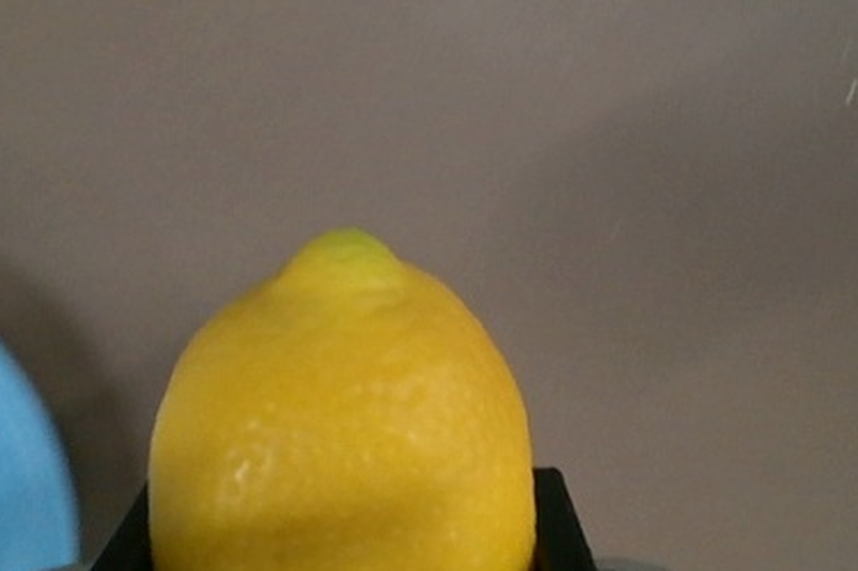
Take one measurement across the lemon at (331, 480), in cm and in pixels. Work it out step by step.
True size ≈ 5.6 cm
Edge pixels: (150, 480), (531, 480)
Size in pixels = 531 − 150 = 381 px
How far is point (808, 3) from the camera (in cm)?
29.7
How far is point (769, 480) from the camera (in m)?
0.310
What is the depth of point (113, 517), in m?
0.297
